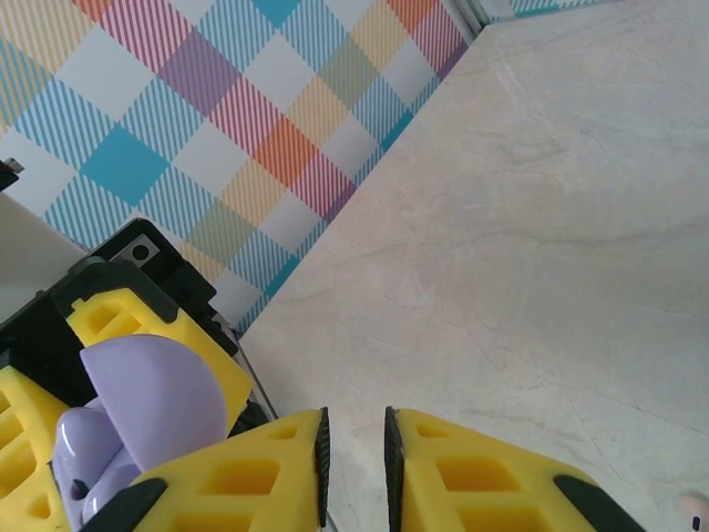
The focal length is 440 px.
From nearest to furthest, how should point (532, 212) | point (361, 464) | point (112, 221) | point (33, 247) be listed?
point (33, 247) < point (361, 464) < point (532, 212) < point (112, 221)

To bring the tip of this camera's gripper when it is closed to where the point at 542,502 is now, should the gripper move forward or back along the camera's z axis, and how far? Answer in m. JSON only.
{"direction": "back", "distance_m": 0.037}

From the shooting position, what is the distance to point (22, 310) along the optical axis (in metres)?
0.143

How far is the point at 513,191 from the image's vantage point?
0.507 metres

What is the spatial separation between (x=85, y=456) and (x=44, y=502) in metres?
0.022

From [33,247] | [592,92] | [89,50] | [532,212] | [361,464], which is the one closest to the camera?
[33,247]

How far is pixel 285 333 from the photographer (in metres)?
0.662

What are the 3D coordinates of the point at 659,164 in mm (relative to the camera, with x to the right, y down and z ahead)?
(289, -96, 402)

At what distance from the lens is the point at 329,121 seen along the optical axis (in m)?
0.754

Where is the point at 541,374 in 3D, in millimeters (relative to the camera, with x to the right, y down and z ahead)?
(165, 91, 372)

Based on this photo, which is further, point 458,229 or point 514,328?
point 458,229

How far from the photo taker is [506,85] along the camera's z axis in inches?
24.67

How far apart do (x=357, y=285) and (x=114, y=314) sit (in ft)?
1.585

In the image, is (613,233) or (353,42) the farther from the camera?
(353,42)

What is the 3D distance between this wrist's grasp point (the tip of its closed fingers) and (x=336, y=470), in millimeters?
409

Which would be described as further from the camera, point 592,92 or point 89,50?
point 89,50

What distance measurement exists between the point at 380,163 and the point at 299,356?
35.4 cm

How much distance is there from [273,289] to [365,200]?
0.246m

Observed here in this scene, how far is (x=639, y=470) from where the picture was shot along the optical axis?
0.292m

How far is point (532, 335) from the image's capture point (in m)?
0.396

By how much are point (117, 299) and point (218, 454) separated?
0.079 meters

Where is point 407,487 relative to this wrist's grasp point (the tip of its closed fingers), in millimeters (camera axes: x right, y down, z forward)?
(7, -2, -27)

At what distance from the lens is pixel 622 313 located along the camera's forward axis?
1.161 ft

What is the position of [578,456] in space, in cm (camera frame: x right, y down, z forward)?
(17.0, 14.0, 32.0)

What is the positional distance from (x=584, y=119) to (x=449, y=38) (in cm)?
41.9

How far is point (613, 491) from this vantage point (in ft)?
0.969

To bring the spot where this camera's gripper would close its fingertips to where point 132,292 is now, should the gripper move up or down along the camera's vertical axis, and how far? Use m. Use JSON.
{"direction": "up", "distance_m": 0.028}
